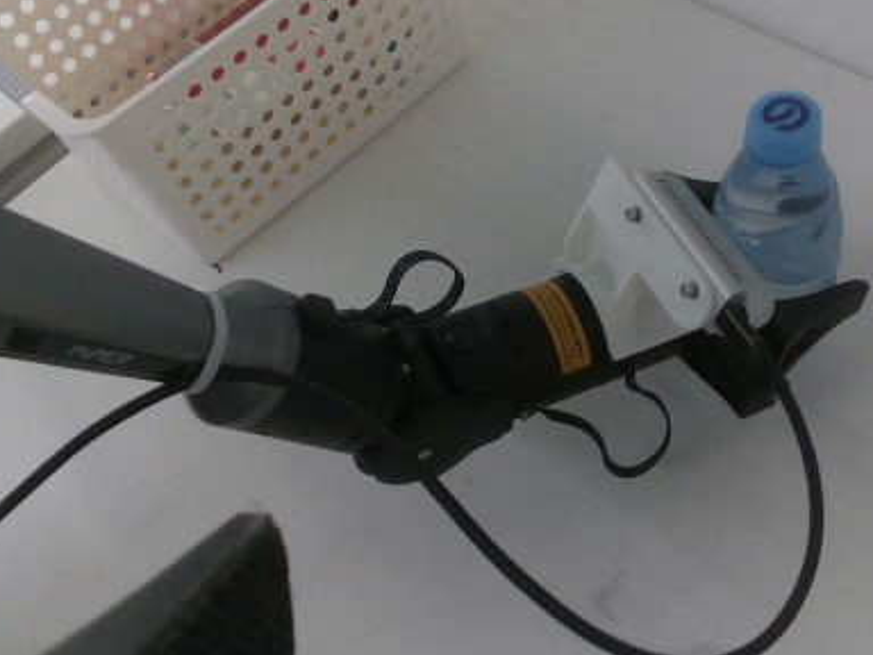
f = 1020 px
side-to-side offset of the bottle at x=776, y=205 from fingertips
No need to be exact. Right by 9 cm
Question for the scene: gripper goes 60 cm ahead in its facing direction — is the bottle at x=776, y=205 still beyond it? No
